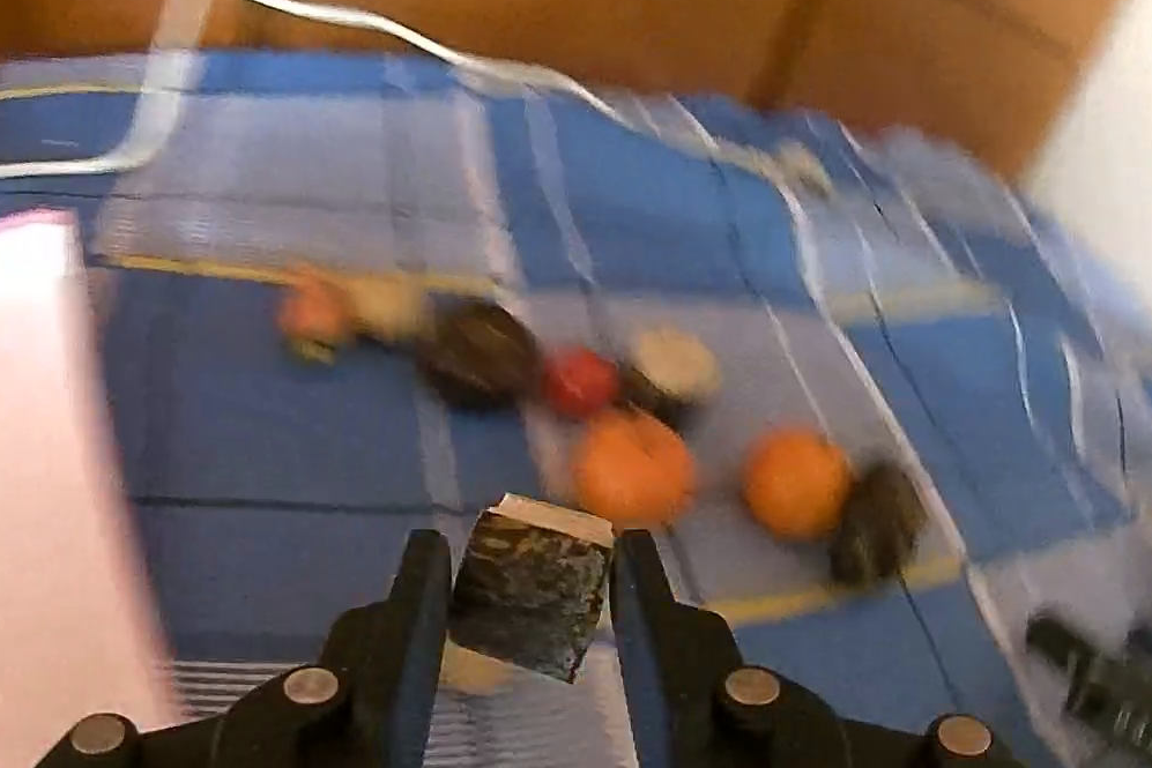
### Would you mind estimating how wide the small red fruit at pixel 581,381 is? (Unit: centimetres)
2.7 cm.

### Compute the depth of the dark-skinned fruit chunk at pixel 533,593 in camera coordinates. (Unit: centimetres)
11.8 cm.

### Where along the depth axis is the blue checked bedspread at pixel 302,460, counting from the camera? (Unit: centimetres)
21.5 cm.

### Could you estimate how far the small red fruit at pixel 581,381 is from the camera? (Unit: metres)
0.245 m.

